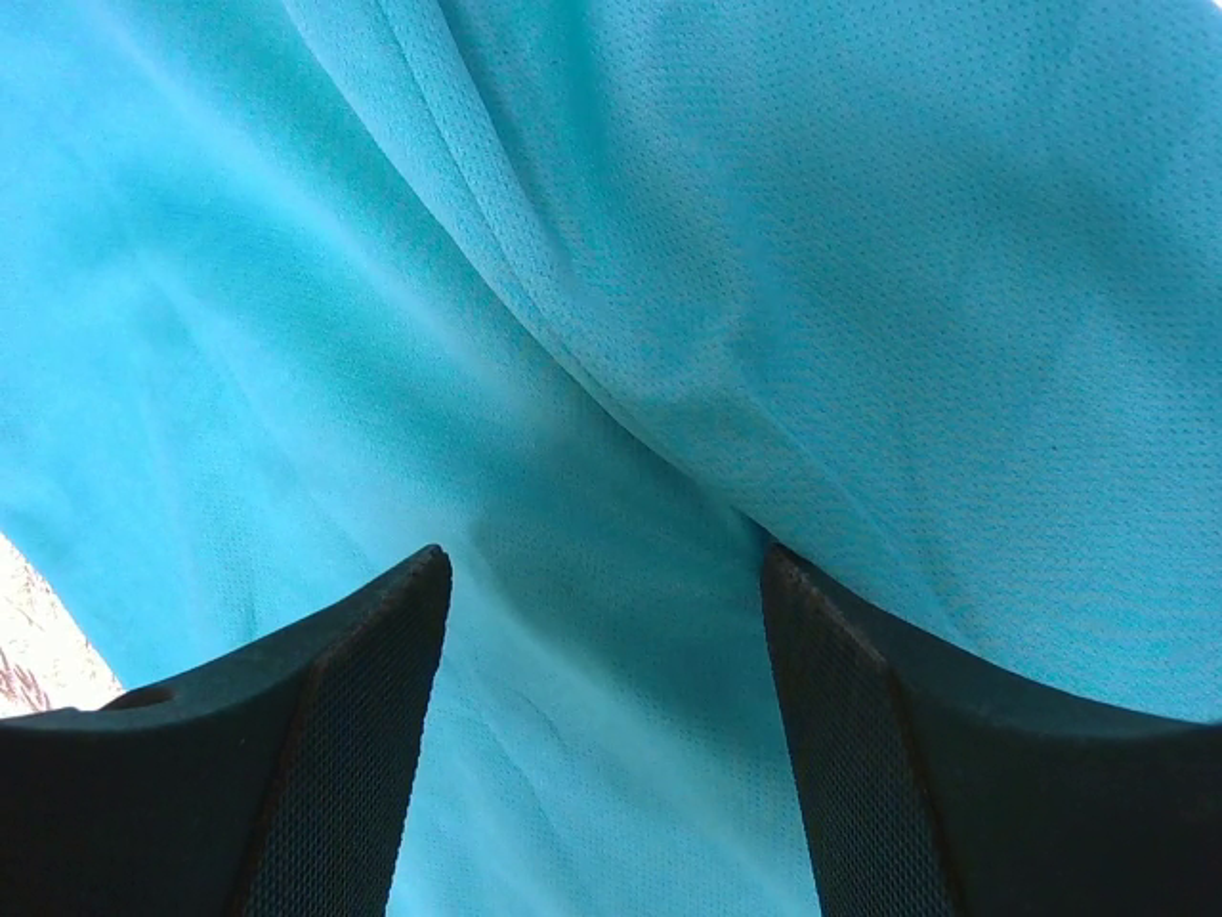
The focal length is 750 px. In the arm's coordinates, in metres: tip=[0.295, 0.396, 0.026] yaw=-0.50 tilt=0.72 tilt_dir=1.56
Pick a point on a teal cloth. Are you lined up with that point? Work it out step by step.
Teal cloth: pixel (592, 297)
Going straight down, the gripper lands at: (627, 544)
Error right in the image: about -0.004 m
Error up in the image: about 0.051 m
Image right, in the arm's axes = (cos(yaw), sin(yaw)) = (cos(-0.50), sin(-0.50)) = (0.878, -0.479)
Image up, in the arm's axes = (-sin(yaw), cos(yaw)) = (0.479, 0.878)
Move = error right * image right + error up * image up = -0.004 * (0.878, -0.479) + 0.051 * (0.479, 0.878) = (0.021, 0.047) m
New position = tip + move = (0.295, 0.396) + (0.021, 0.047) = (0.316, 0.443) m
Length of the move = sqrt(0.021^2 + 0.047^2) = 0.051 m
Lined up (within 0.02 m)? 0.051 >= 0.02, so no
